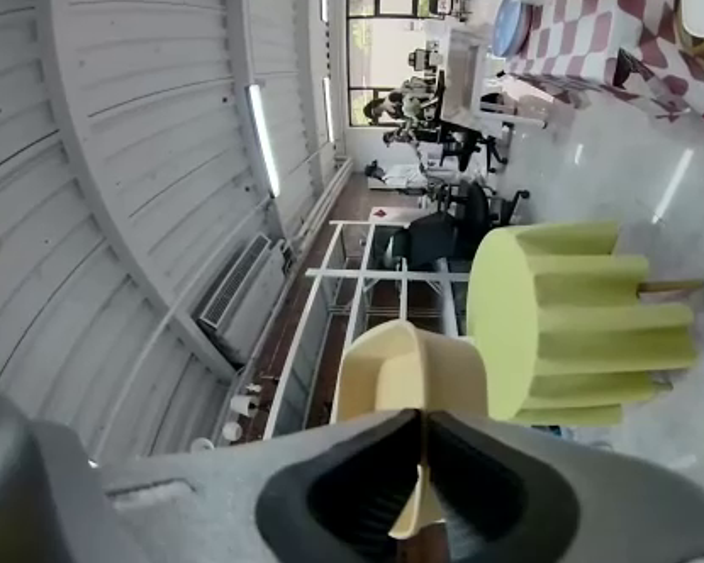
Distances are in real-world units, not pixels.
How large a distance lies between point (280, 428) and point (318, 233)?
3.508m

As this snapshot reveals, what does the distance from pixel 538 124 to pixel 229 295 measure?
3.104 meters

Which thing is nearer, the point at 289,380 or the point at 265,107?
the point at 289,380

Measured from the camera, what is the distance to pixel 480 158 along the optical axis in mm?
2900

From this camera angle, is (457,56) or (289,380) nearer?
(457,56)

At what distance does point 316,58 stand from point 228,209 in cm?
357.0

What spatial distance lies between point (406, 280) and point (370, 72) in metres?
4.902

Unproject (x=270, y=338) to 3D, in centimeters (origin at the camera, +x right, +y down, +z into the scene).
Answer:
(-98.8, 66.8, 310.2)

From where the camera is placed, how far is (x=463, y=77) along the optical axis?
134.1cm

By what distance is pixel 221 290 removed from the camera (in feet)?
8.258

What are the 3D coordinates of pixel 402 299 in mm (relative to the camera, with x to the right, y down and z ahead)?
(455, 162, 2296)

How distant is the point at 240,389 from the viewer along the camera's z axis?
2525 mm

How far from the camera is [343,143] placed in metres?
5.495

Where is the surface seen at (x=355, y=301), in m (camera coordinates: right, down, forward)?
(0.028, 0.182, 2.427)

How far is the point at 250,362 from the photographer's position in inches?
106.67

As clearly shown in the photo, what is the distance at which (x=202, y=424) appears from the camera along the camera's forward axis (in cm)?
240.2

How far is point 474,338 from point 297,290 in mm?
3033

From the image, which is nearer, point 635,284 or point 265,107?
point 635,284

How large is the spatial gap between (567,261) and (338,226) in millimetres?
3161

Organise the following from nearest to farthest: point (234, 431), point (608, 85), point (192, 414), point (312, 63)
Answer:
point (608, 85) < point (234, 431) < point (192, 414) < point (312, 63)

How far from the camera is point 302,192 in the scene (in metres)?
5.052

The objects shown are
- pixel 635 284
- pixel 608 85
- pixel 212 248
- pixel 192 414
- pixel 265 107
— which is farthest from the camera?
pixel 265 107

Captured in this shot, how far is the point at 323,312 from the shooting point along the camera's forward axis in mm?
2961
